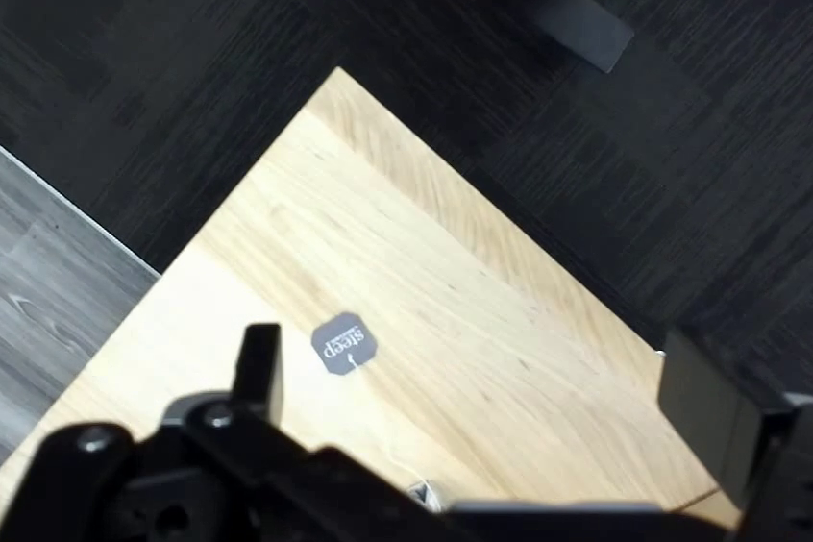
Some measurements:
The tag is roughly 2.8 cm across.
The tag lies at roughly 35.4 cm from the camera.
